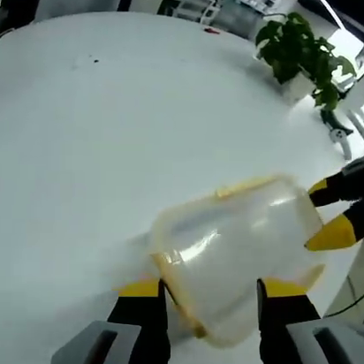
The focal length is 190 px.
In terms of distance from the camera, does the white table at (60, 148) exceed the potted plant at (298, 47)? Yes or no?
no
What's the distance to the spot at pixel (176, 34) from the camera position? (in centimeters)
Somewhere near 51.6 cm.
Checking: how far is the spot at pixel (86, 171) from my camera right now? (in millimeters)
The depth is 196 mm.
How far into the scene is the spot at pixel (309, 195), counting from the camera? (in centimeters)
It's about 19.1 cm away.
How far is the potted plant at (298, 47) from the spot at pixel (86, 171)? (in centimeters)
They're about 58.5 cm apart.
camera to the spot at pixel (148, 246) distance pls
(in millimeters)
178 mm, roughly.
